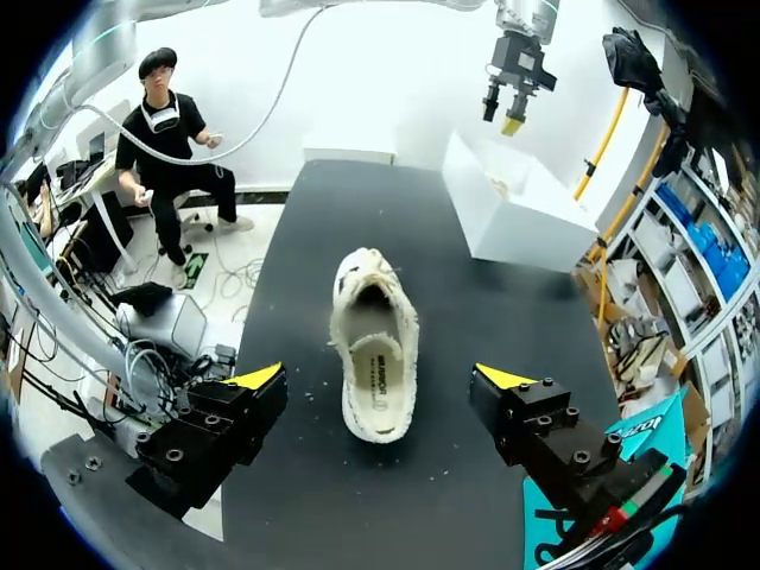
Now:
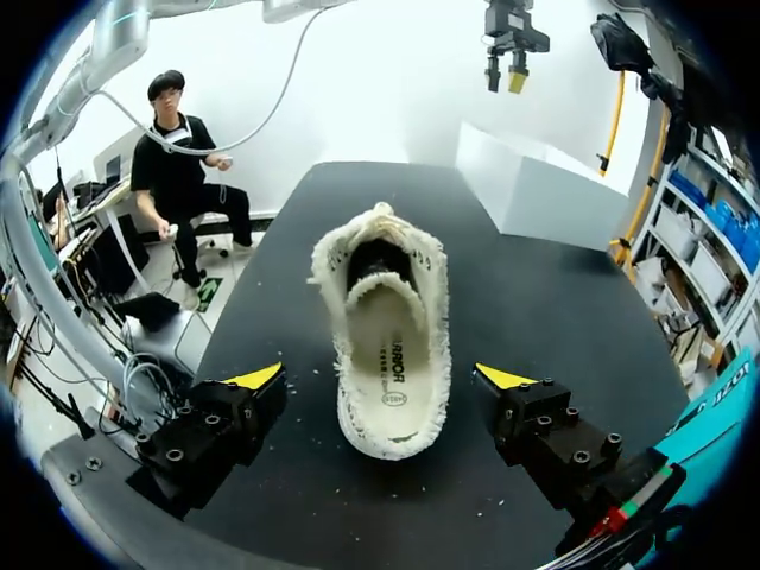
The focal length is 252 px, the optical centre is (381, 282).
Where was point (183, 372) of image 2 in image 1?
[178, 353]
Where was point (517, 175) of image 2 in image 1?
[495, 211]
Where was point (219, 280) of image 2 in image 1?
[204, 256]
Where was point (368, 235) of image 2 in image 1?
[364, 287]
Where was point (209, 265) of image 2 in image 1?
[194, 240]
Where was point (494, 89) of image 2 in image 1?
[489, 119]
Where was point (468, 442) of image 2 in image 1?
[428, 432]
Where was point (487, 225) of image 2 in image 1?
[461, 247]
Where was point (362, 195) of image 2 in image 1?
[353, 202]
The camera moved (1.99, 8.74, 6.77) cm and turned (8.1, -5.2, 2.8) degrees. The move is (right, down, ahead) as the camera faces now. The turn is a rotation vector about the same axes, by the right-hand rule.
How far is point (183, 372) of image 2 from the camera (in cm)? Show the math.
Match in image 1: (178, 353)
Lens distortion: too large to triangulate
Estimated depth ≈ 68.4 cm
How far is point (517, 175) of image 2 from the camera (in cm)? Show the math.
Match in image 1: (495, 211)
Lens distortion: too large to triangulate
Estimated depth ≈ 31.8 cm
